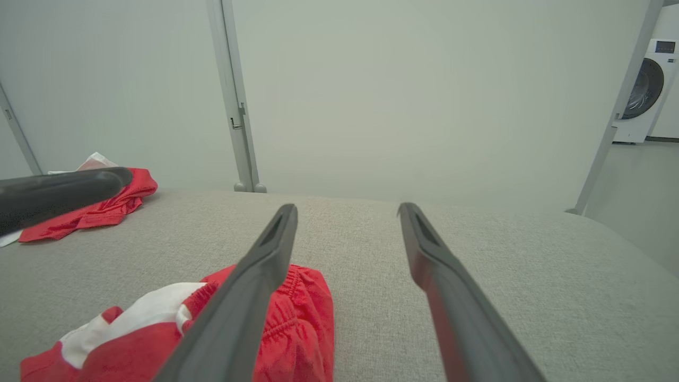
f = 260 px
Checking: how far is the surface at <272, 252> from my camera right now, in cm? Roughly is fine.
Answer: 8 centimetres
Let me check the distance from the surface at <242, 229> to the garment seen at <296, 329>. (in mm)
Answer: 243 millimetres
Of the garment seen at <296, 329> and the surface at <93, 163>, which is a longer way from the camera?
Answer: the surface at <93, 163>
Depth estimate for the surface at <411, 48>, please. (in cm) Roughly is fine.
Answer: 60 centimetres
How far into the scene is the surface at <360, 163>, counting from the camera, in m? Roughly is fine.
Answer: 0.74 metres
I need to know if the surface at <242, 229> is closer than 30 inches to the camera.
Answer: yes
